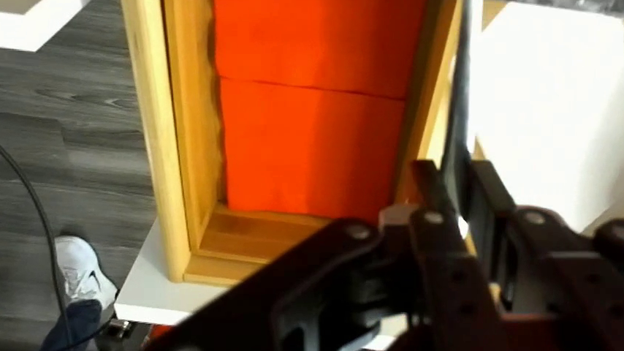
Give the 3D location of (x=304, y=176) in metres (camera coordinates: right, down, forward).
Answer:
(-0.005, 0.001, 0.417)

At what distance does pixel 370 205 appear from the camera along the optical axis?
43.1 cm

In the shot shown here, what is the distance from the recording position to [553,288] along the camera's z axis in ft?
0.323

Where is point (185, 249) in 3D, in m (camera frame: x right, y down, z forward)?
(-0.091, 0.054, 0.406)

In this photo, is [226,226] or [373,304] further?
[226,226]

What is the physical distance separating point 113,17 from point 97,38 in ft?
0.231

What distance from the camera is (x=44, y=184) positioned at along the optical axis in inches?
61.47

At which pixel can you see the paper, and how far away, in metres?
[566, 99], 0.345 metres

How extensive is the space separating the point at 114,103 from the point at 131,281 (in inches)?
40.74

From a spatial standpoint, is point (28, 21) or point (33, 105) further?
point (33, 105)

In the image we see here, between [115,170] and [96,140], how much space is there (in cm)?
10.5

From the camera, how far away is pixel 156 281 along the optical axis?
1.372 ft

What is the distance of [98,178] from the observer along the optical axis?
152.3 centimetres

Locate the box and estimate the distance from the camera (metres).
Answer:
(196, 99), 0.353 metres

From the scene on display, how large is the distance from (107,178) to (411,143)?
1310 millimetres

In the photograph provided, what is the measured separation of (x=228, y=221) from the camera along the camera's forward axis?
0.437m

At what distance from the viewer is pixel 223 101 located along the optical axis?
1.238 ft

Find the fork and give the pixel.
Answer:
(471,25)

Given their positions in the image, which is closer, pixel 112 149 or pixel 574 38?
pixel 574 38

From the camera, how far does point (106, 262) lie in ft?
5.741
